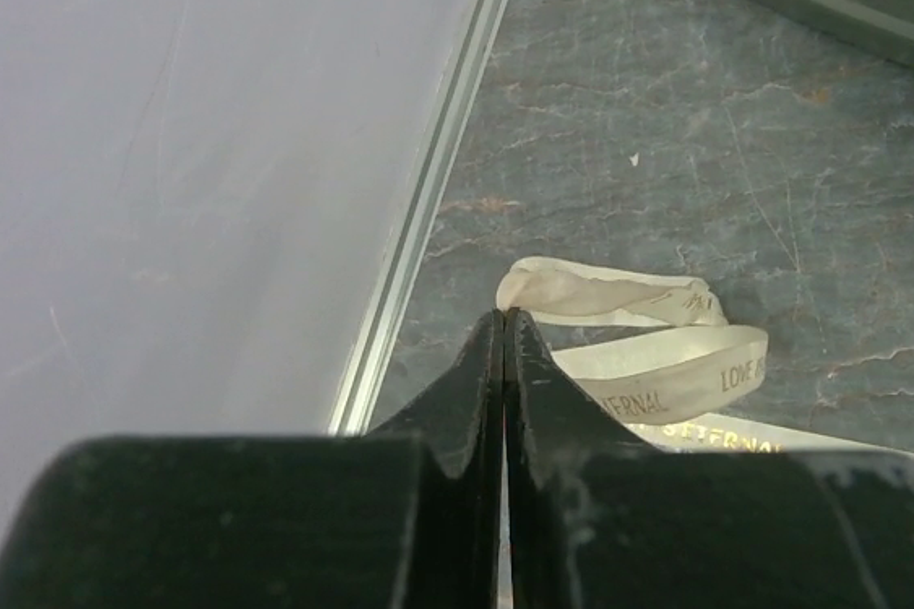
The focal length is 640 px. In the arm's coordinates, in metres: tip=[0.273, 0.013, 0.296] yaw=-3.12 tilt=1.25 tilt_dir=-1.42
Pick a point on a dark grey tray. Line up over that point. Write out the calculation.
Dark grey tray: pixel (905, 26)
Spot straight below the gripper: (680, 418)
Error right in the picture ≈ 0.153 m
Error up in the picture ≈ 0.203 m
Picture right, in the arm's axes = (cos(yaw), sin(yaw)) = (cos(-3.12), sin(-3.12)) = (-1.000, -0.022)
Picture up, in the arm's axes = (-sin(yaw), cos(yaw)) = (0.022, -1.000)
Move = error right × picture right + error up × picture up = 0.153 × (-1.000, -0.022) + 0.203 × (0.022, -1.000) = (-0.149, -0.206) m
New position = tip + move = (0.273, 0.013) + (-0.149, -0.206) = (0.124, -0.193) m
Distance to move = √((-0.149)² + (-0.206)²) = 0.254 m
Already lined up (within 0.02 m)? 0.254 ≥ 0.02, so no
